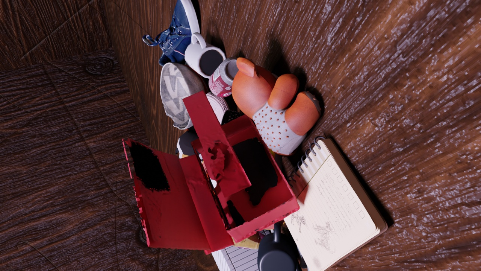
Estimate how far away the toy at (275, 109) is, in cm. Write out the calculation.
Endpoints: (236, 59), (306, 134)
Physical span ≈ 17.9 cm
Span in pixels = √((306 − 236)² + (134 − 59)²) = 103 px
Focal length ≈ 340 px
Distance from the camera = focal length × physical span ÷ span in pixels = 340 × 17.9 ÷ 103 = 59.1 cm
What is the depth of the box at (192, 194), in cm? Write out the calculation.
Endpoints: (138, 213), (284, 176)
Physical span ≈ 26.6 cm
Span in pixels = √((284 − 138)² + (213 − 176)²) = 151 px
Distance from the camera = focal length × physical span ÷ span in pixels = 340 × 26.6 ÷ 151 = 59.9 cm
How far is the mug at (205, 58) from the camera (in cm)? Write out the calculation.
Endpoints: (192, 33), (225, 58)
Physical span ≈ 10.0 cm
Span in pixels = √((225 − 192)² + (58 − 33)²) = 41 px
Distance from the camera = focal length × physical span ÷ span in pixels = 340 × 10.0 ÷ 41 = 82.9 cm
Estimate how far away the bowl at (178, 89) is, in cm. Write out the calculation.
Endpoints: (182, 64), (182, 129)
Physical span ≈ 17.3 cm
Span in pixels = 129 − 64 = 65 px
Distance from the camera = focal length × physical span ÷ span in pixels = 340 × 17.3 ÷ 65 = 90.5 cm
